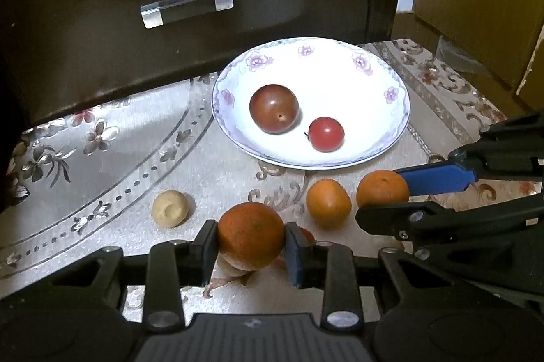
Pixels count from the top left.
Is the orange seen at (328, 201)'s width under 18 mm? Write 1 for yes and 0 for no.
0
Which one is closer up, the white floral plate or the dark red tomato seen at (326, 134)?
dark red tomato
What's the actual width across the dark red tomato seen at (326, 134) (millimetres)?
30
